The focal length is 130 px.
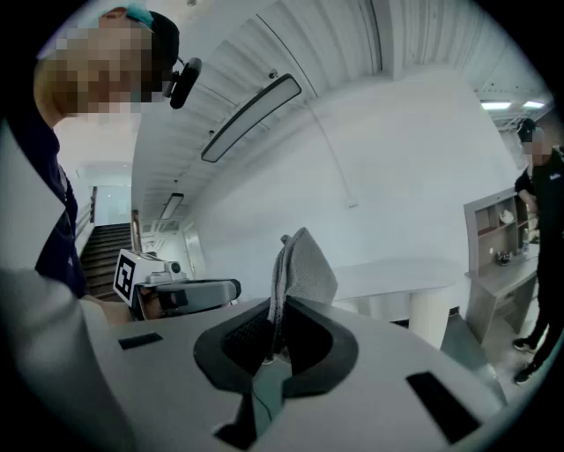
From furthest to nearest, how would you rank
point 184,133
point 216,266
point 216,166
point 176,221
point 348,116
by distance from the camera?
point 176,221 → point 216,266 → point 216,166 → point 184,133 → point 348,116

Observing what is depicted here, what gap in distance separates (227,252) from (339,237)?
1755 millimetres

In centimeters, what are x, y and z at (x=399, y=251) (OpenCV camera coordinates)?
(101.6, 19.0, 90.9)

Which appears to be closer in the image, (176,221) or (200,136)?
(200,136)

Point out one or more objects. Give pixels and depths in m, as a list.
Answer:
- cloth [304, 265]: 0.116 m

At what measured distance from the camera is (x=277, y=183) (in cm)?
150.4

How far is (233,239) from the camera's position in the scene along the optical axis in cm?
201.6

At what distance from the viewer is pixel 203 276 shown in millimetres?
2805

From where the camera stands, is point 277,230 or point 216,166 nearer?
point 277,230

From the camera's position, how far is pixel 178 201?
1.95m

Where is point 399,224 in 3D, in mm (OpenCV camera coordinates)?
(995, -36, 898)

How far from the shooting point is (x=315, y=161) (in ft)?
4.08

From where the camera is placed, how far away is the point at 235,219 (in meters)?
1.94

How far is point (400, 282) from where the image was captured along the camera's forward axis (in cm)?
90.4

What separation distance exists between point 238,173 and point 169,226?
10.509 ft

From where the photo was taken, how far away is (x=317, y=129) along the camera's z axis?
118.4 centimetres

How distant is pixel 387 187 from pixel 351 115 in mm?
800

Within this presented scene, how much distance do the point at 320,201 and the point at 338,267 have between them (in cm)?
66.5
